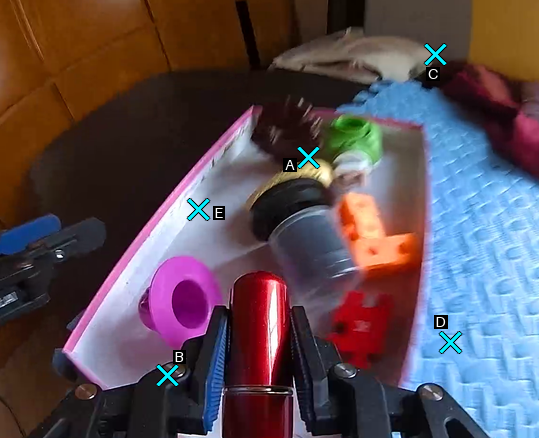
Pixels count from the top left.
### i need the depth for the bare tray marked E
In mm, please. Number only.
253

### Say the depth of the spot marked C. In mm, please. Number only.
696

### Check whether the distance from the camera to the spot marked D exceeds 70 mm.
yes

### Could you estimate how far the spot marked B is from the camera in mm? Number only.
71

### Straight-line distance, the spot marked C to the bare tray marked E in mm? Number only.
889

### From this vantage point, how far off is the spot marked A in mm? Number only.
255

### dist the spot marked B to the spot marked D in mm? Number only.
158

